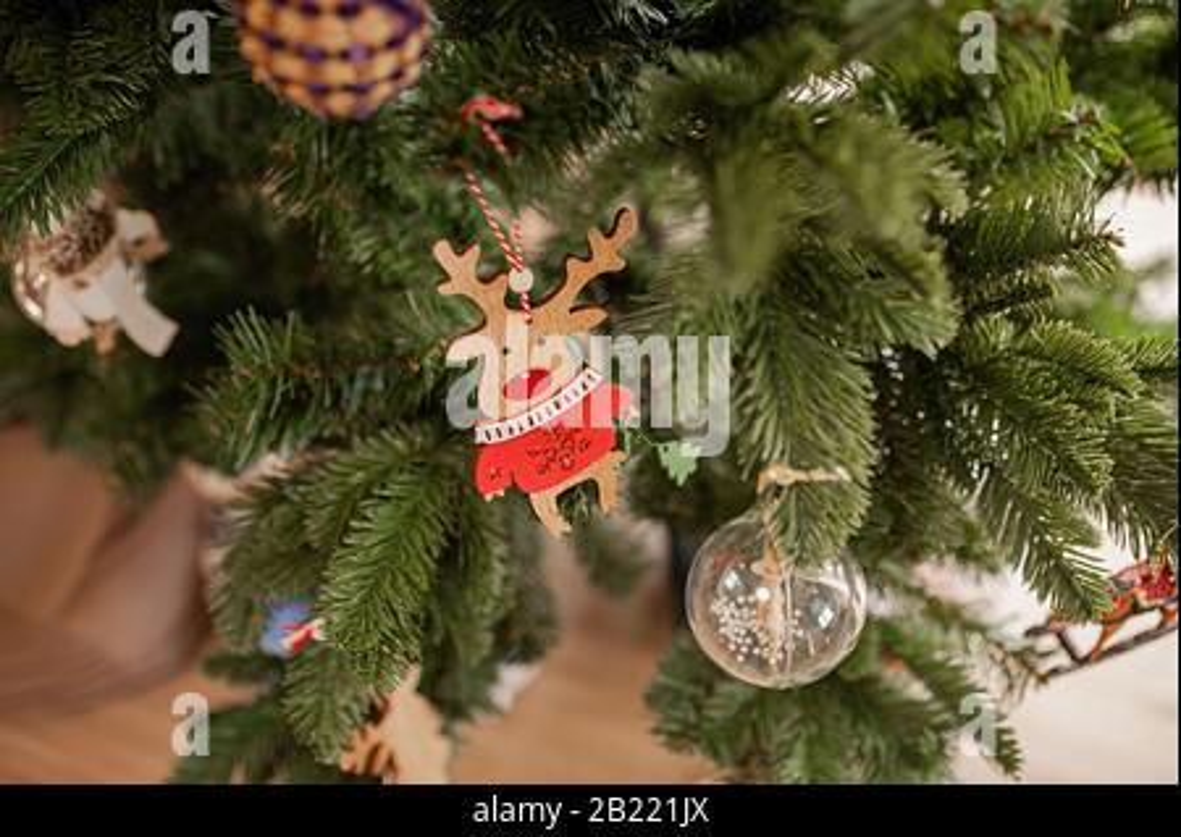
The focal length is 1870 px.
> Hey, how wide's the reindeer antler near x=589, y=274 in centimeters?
2.0 cm.
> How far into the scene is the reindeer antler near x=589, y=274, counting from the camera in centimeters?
59.1 cm.
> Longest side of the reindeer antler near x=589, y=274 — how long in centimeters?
4.3 cm.
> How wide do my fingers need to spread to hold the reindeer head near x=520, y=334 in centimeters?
6.1 cm.
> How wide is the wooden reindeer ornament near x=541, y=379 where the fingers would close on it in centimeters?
5.8 cm.
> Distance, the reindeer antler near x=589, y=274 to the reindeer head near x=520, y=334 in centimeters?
3.0 cm.
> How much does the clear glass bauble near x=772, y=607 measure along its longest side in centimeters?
5.9 cm.
